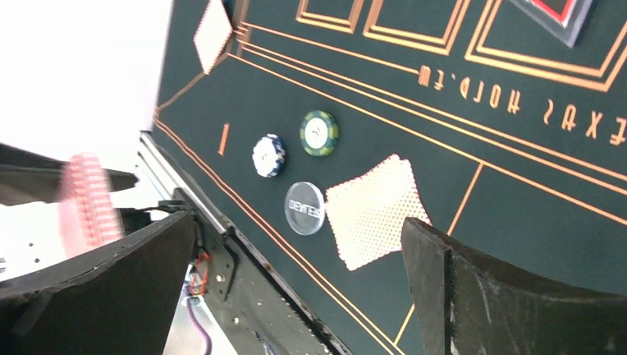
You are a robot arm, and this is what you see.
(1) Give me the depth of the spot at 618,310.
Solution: 1.7 inches
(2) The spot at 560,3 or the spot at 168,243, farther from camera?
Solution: the spot at 560,3
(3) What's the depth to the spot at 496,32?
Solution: 8.3 inches
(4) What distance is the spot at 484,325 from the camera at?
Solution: 3.0 inches
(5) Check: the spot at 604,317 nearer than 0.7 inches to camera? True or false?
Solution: false
